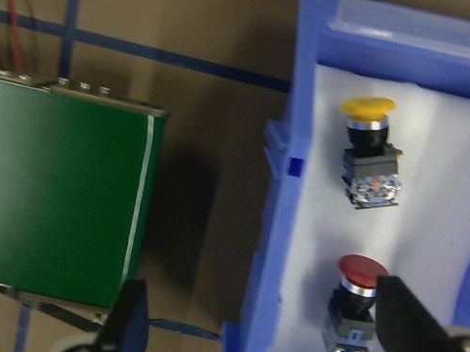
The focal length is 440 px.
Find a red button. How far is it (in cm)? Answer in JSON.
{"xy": [361, 270], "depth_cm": 33.9}
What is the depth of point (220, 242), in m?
0.385
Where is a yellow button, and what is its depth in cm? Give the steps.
Pixel: (363, 109)
Edge pixels: (341, 109), (392, 109)
Span in pixels = 392 - 341 = 51 px
Real span ≈ 3.8 cm
Depth = focal length · real span / span in pixels = 440 · 3.8 / 51 = 32.8 cm
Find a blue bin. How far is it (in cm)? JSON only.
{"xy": [361, 36], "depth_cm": 30.8}
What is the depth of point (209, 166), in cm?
37.4
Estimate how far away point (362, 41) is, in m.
0.310
